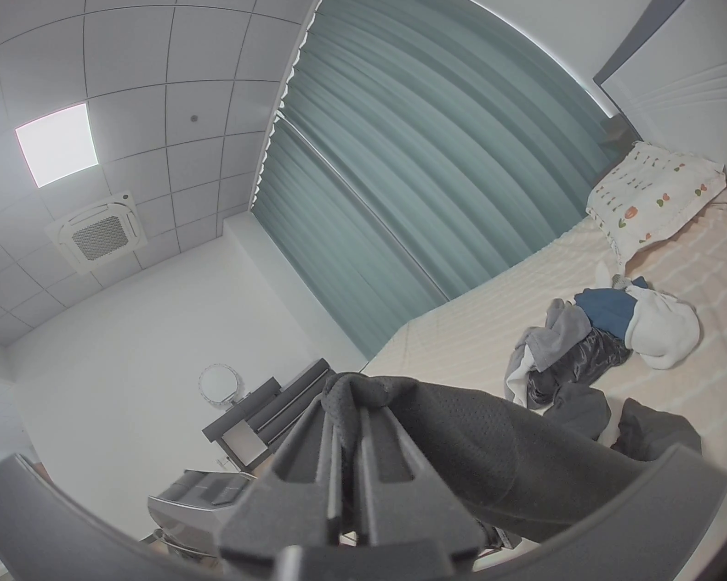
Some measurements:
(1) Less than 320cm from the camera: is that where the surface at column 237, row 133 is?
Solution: yes
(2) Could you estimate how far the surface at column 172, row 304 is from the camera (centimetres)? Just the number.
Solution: 256.5
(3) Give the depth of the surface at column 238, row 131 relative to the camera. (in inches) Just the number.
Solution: 75.7
